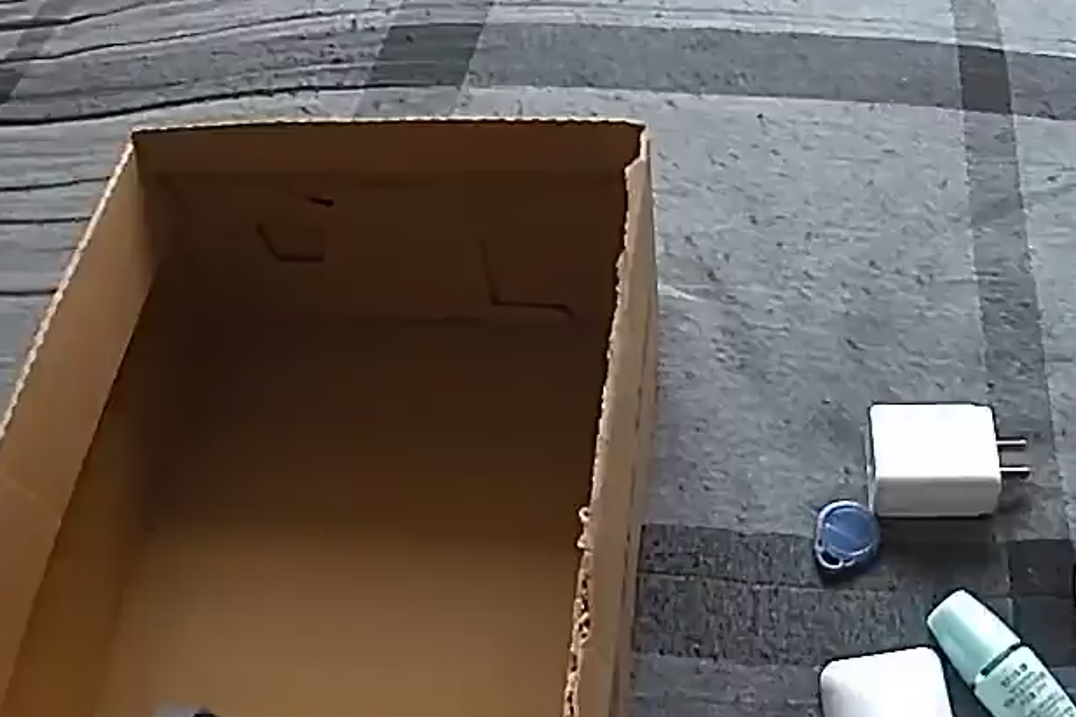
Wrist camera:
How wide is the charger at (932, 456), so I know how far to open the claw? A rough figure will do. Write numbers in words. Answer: six centimetres
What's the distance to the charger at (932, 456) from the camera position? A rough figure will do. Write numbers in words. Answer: forty-two centimetres
